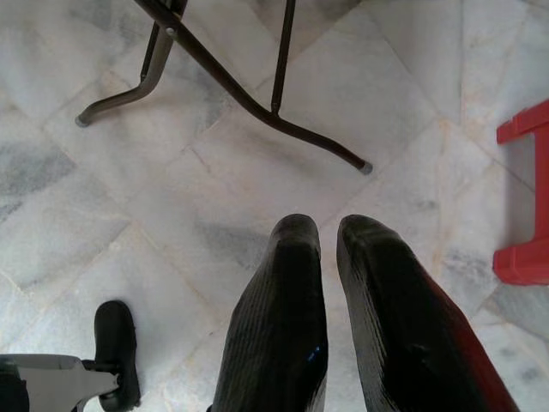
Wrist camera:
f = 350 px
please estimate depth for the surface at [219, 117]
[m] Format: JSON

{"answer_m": 0.767}

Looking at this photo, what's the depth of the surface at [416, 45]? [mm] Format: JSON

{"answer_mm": 831}

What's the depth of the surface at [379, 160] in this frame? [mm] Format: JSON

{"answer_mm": 748}

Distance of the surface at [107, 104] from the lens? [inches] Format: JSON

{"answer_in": 26.0}

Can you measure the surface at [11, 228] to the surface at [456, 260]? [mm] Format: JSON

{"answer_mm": 928}

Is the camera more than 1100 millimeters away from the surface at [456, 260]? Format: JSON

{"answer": false}

